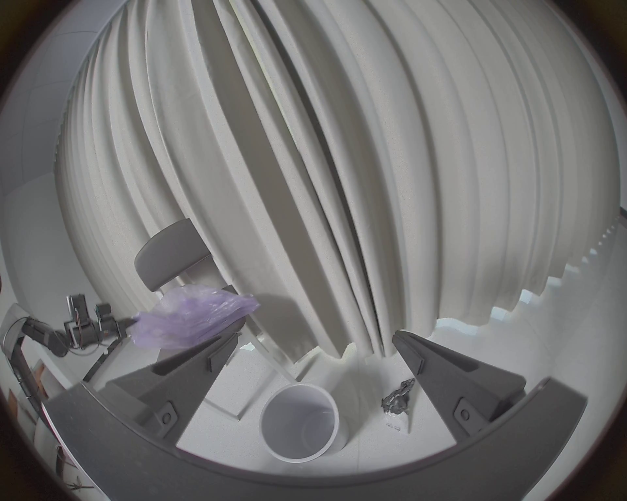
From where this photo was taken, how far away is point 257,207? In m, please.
Looks like 0.439 m.
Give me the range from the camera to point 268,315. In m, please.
Around 0.610 m.
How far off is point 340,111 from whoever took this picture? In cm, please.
I'd estimate 30.7 cm.
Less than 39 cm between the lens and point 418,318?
no
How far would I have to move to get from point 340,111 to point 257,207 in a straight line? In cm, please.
Approximately 31.4 cm.
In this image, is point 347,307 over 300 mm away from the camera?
yes
